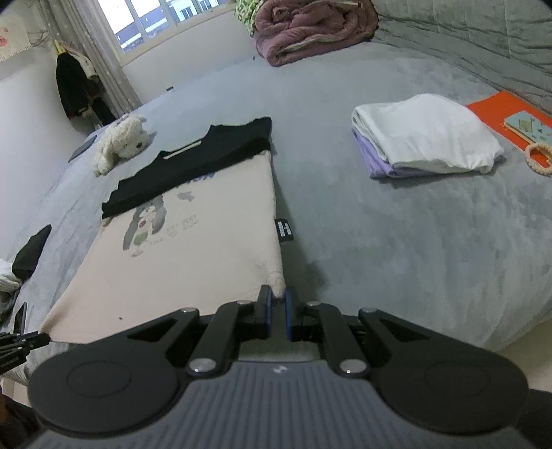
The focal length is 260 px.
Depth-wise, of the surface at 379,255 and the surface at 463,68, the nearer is the surface at 379,255.
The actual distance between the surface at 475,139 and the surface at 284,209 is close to 268 millimeters.
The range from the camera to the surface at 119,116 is 2189 millimeters.
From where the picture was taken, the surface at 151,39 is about 1825 millimeters away.
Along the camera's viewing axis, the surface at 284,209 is 316 millimeters out.
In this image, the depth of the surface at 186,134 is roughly 635 millimeters.
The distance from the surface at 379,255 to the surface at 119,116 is 2978 millimeters.
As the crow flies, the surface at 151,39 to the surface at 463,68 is 2746 millimeters.
